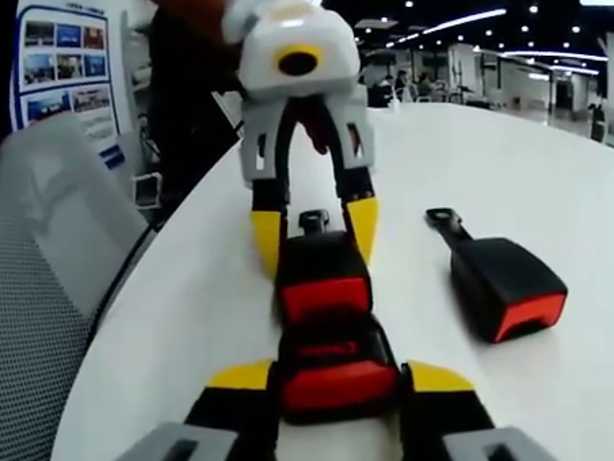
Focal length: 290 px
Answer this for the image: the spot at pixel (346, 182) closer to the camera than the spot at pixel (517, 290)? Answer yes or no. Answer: No
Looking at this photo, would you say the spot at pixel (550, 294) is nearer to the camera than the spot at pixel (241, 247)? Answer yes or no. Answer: Yes
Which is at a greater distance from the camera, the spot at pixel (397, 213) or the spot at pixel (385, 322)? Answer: Between the spot at pixel (397, 213) and the spot at pixel (385, 322), the more distant from the lens is the spot at pixel (397, 213).
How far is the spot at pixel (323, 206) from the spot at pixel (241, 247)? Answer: Taking depth into account, the spot at pixel (323, 206) and the spot at pixel (241, 247) are 0.10 m apart.
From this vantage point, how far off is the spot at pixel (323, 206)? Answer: The camera sees the spot at pixel (323, 206) at a depth of 0.30 m.
